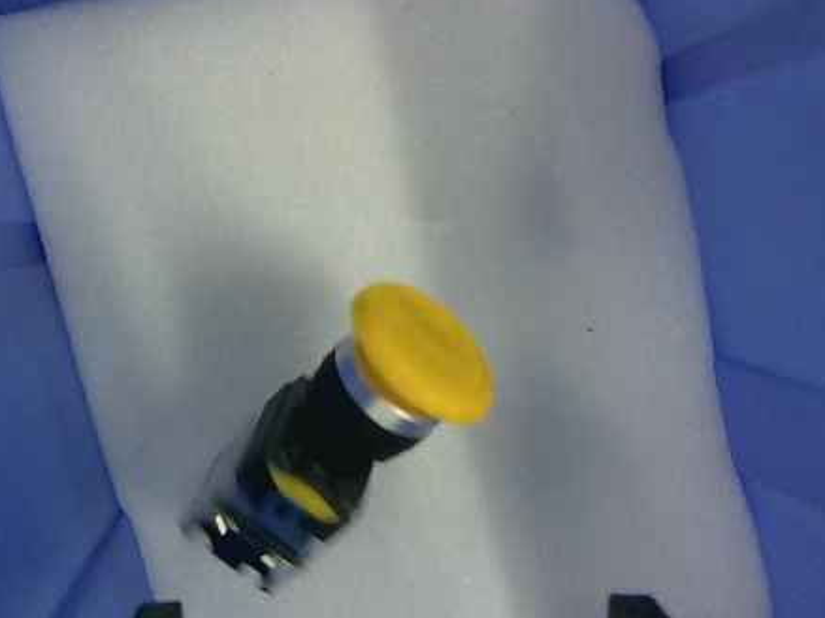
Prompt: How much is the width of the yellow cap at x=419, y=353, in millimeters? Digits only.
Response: 35

